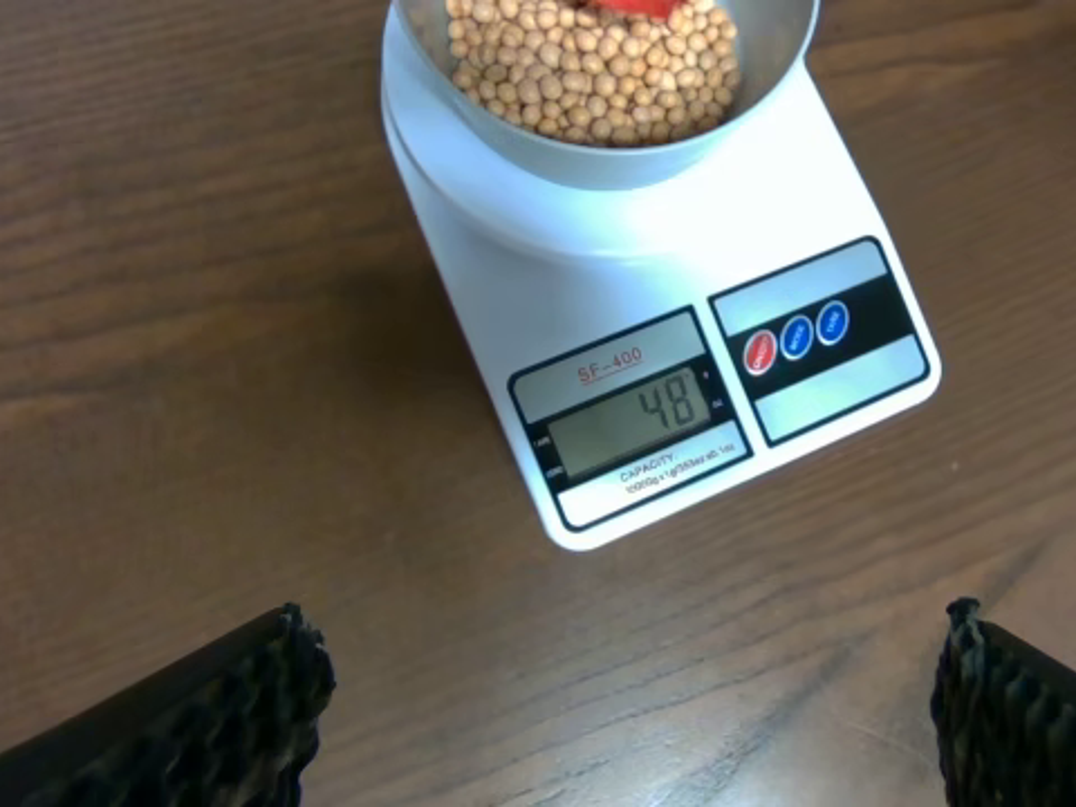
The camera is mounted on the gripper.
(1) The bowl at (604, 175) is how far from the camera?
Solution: approx. 204 mm
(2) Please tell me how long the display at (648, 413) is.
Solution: approx. 51 mm
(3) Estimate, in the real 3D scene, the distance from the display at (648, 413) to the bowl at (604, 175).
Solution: approx. 78 mm
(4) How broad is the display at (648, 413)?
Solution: approx. 20 mm
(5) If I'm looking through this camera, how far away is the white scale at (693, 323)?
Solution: approx. 247 mm
